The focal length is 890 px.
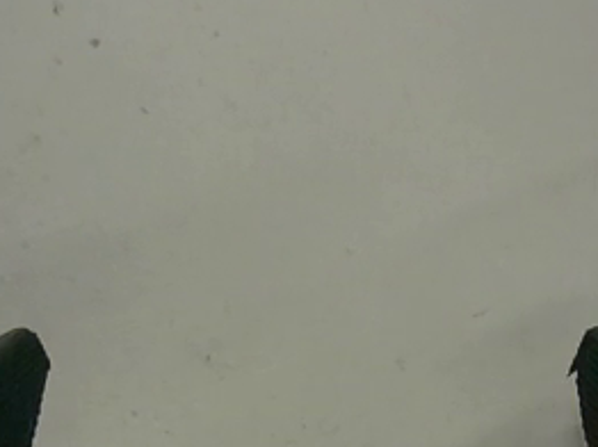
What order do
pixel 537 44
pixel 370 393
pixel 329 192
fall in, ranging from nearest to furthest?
pixel 370 393, pixel 329 192, pixel 537 44

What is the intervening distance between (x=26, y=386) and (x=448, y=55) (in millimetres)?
477

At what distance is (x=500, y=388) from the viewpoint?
46.5 centimetres

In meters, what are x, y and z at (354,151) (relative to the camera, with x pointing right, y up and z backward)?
(0.032, 0.041, -0.506)

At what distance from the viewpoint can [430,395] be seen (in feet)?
1.47

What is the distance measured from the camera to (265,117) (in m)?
0.49

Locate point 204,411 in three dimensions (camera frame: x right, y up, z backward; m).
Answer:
(-0.042, -0.084, -0.400)

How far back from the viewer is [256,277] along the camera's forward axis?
0.44 metres

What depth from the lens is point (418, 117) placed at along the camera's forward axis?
1.767ft

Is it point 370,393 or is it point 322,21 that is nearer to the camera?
point 370,393

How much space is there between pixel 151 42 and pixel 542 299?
0.861 ft

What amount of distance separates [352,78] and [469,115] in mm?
80

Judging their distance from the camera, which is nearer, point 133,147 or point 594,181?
point 133,147

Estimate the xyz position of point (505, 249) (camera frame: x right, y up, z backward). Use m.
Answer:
(0.121, -0.015, -0.514)

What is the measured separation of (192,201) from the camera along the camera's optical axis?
450mm

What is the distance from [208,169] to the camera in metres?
0.46

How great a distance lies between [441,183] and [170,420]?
0.717ft

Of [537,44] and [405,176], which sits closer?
[405,176]

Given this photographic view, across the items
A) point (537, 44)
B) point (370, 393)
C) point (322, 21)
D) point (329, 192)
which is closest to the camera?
point (370, 393)

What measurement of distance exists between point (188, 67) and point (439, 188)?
15.8 centimetres

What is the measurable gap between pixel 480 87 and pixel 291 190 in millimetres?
170

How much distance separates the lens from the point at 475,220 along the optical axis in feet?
1.69

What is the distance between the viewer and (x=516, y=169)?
1.798ft
